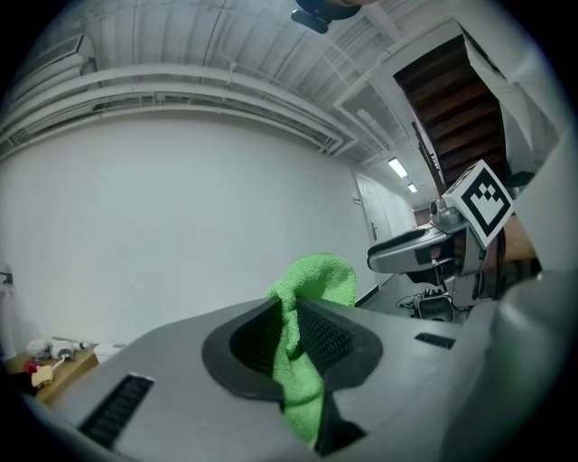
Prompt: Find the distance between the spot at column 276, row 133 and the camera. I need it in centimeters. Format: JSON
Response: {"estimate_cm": 150.2}

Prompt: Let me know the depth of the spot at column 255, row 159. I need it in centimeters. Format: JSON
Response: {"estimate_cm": 124.5}

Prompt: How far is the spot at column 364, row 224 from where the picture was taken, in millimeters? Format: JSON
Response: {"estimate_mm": 2035}

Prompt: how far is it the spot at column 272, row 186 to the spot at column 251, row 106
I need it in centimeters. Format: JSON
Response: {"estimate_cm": 95.4}

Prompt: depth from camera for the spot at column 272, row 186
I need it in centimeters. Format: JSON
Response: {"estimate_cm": 128.0}

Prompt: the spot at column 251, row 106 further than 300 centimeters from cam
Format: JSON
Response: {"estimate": false}

